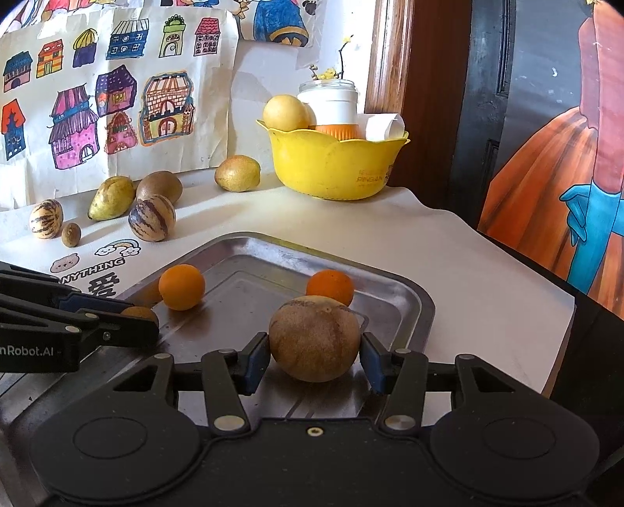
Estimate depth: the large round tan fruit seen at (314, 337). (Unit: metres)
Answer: 0.125 m.
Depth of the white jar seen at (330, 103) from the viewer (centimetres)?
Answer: 33.6 cm.
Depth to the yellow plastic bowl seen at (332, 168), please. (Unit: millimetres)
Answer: 346 mm.
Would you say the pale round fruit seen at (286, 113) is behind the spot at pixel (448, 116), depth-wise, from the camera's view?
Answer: No.
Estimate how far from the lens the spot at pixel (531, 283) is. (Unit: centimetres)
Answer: 27.0 cm.
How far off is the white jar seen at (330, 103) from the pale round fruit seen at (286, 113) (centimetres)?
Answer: 6.3 cm.
